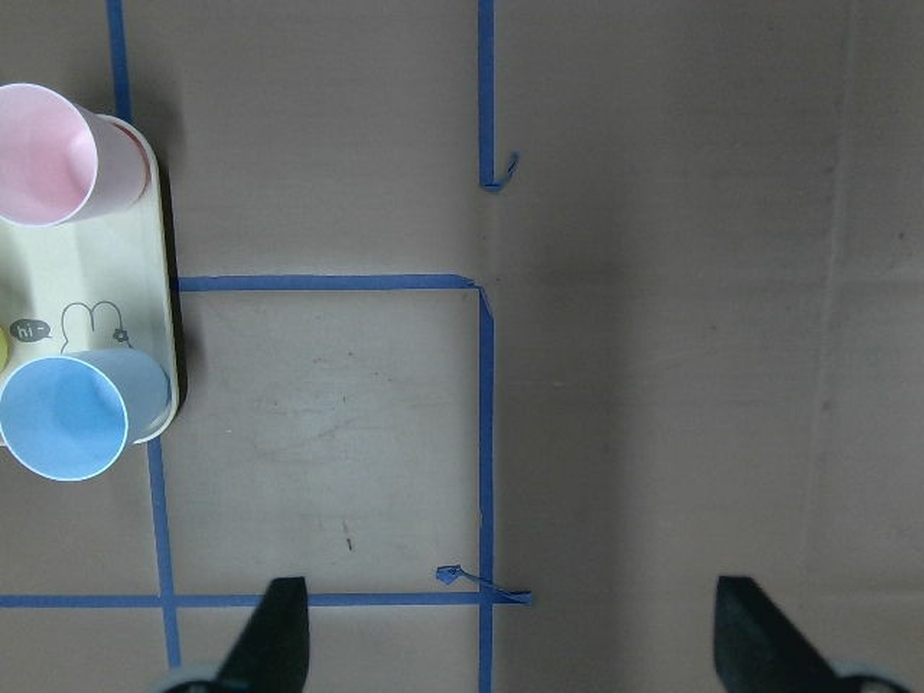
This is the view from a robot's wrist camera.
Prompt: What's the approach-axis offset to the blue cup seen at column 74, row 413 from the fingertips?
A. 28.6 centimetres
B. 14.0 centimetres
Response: A

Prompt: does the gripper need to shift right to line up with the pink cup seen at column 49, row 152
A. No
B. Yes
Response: A

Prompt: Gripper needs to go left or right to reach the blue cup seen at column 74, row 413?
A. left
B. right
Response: A

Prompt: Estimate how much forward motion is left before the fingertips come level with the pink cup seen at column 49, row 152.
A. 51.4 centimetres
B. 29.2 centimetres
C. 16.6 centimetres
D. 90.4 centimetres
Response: B

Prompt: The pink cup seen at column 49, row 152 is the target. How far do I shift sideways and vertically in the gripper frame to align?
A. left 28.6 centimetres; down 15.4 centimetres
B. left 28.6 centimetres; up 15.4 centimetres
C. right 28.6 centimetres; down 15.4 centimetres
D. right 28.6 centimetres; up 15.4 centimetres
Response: B

